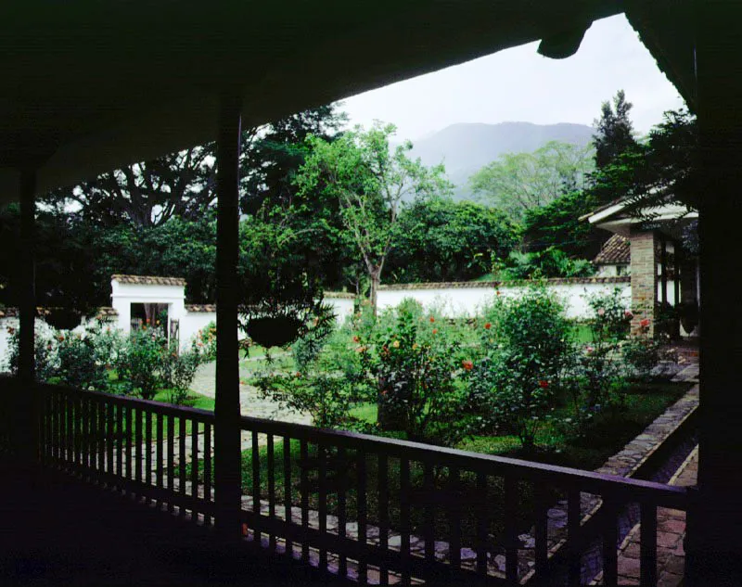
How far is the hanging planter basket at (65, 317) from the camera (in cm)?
552.0
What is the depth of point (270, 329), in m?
2.70
